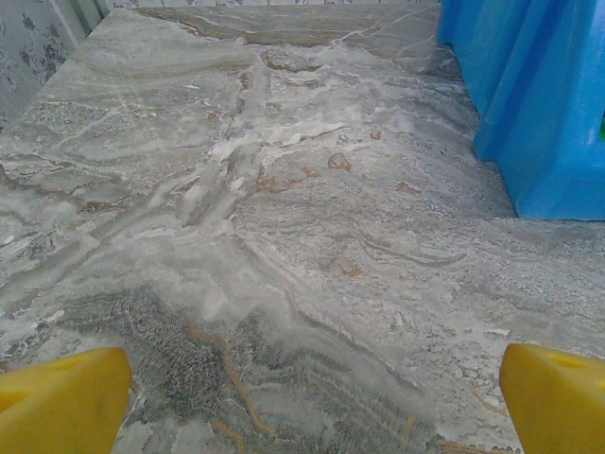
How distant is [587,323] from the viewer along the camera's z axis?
155mm

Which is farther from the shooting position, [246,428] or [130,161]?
[130,161]

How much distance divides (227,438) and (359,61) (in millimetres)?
269

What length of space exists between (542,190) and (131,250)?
196mm

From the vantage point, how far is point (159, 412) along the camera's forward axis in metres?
0.142

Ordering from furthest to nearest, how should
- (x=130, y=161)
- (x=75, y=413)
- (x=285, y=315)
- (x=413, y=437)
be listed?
1. (x=130, y=161)
2. (x=285, y=315)
3. (x=413, y=437)
4. (x=75, y=413)

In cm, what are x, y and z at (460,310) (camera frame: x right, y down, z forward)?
(6.7, 3.6, 16.2)

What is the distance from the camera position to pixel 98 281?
0.180 m

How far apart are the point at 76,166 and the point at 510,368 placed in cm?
25.2

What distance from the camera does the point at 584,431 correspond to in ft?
0.216

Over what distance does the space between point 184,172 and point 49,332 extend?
0.353 ft

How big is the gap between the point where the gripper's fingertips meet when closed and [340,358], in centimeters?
6.3

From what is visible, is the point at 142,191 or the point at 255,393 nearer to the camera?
the point at 255,393

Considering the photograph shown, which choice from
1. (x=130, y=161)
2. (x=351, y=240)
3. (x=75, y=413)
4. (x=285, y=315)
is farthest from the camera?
(x=130, y=161)

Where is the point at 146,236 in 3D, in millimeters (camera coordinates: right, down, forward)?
(-84, 5, 195)

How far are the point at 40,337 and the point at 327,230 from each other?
5.54 inches

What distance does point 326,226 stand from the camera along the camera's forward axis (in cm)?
19.4

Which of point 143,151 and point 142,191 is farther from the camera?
point 143,151

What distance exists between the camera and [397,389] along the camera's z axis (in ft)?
0.471

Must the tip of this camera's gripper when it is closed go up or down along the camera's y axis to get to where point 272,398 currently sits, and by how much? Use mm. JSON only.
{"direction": "down", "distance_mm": 32}

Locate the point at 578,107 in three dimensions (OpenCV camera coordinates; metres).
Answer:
(0.100, -0.044, 0.135)

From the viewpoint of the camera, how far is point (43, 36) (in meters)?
0.361

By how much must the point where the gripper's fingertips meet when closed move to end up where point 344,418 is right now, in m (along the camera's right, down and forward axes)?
(0.013, 0.036, 0.045)

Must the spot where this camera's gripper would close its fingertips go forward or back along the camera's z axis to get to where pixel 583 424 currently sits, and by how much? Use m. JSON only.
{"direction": "back", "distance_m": 0.027}

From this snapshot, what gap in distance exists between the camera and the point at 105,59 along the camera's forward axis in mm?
312

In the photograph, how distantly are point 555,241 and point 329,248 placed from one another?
4.38 inches

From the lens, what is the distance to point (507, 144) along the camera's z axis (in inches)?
7.59
